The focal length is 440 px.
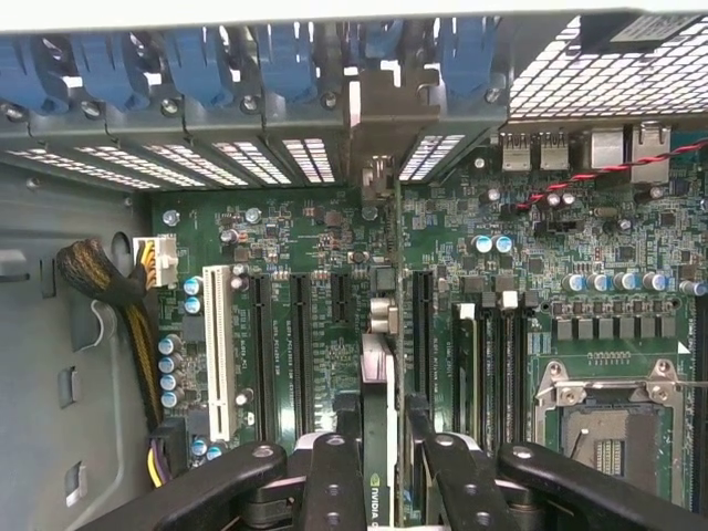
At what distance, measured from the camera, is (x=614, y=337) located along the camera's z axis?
217 millimetres

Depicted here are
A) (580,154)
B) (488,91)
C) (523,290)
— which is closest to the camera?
(488,91)

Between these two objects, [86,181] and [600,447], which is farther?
[600,447]

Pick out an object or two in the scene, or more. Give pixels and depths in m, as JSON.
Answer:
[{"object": "gpu", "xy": [376, 410], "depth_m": 0.140}, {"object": "motherboard", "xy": [553, 278], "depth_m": 0.219}]

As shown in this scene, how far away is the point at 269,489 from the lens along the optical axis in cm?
9.2

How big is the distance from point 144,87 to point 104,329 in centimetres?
11.1

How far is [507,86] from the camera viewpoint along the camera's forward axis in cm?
10.9

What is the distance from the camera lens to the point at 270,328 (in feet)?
0.72

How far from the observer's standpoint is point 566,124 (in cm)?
18.6

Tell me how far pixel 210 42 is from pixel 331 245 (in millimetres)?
132

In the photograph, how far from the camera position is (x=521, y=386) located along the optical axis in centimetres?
22.0

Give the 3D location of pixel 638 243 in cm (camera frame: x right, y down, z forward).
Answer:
(14.4, -1.4, 21.8)

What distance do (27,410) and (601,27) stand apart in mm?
194

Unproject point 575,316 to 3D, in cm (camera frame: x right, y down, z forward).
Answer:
(11.3, 2.3, 21.9)

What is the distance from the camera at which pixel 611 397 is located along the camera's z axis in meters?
0.22

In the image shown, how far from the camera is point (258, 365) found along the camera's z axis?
0.22 metres

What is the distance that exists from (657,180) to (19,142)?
0.768 feet

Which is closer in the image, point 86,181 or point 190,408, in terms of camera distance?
point 86,181
